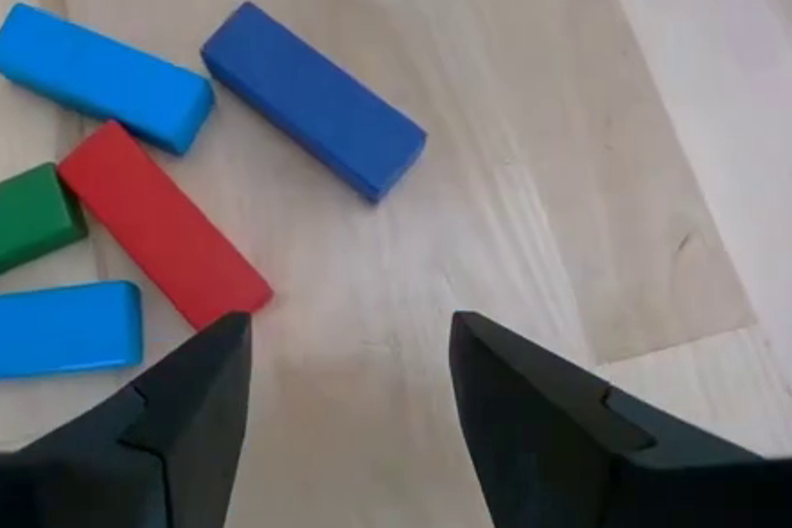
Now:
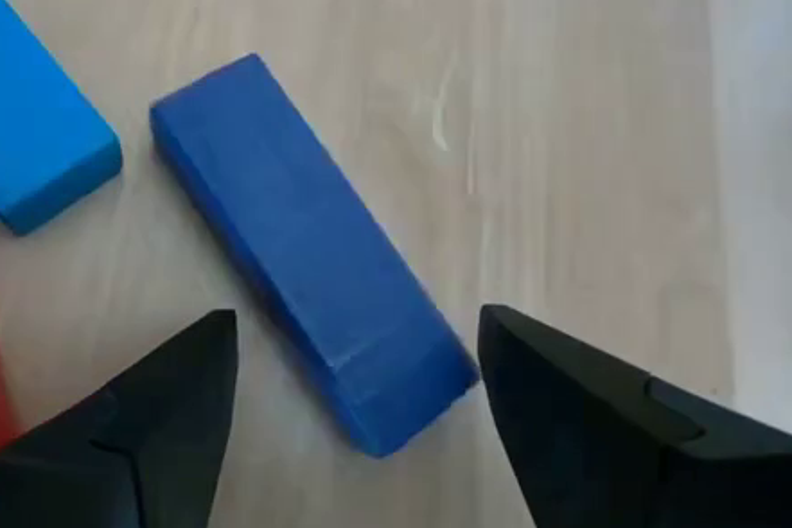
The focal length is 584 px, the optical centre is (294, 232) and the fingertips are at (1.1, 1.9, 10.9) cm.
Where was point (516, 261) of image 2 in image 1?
[466, 56]
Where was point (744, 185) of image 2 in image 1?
out of view
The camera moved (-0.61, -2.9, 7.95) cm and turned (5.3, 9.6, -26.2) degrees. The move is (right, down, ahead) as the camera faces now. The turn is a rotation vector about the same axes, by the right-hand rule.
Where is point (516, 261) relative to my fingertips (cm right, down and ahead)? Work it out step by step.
Match in image 1: (466, 56)
Lens distortion: small
Without the rotation = (466, 56) rotated by (-5.3, -9.6, 26.2) degrees = (409, 184)
Disparity in x = 409 - 516 = -107 px
Pixels from centre = 409 - 294 = 115 px
Depth = (focal length * move right - pixels from centre * move ahead) / disparity = (584 * (-0.61) - 115 * 7.95) / (-107) = (-356.24 - 914.25) / (-107) = -1270.49 / (-107) = 11.9 cm
Right of the camera = (x - centre x) * depth / focal length = (516 - 294) * 11.9 / 584 = 4.5 cm
Down from the camera = (y - centre y) * depth / focal length = (261 - 232) * 11.9 / 584 = 0.6 cm
From the fingertips = (right, down, depth) - fingertips = (4.5, 0.6, 11.9) - (1.1, 1.9, 10.9) = (3.4, -1.3, 1.0) cm
Is that point where the fingertips would close? maybe
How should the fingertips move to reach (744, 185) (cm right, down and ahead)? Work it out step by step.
Match in image 1: out of view, so can't triangulate
Depth by eye: about 14.8 cm
Right of the camera: about 11.6 cm
Down from the camera: about -1.2 cm
From the fingertips = (right, down, depth) - fingertips = (11.6, -1.2, 14.8) - (1.1, 1.9, 10.9) = (10.5, -3.1, 3.9) cm
Is that point where the fingertips would close? no
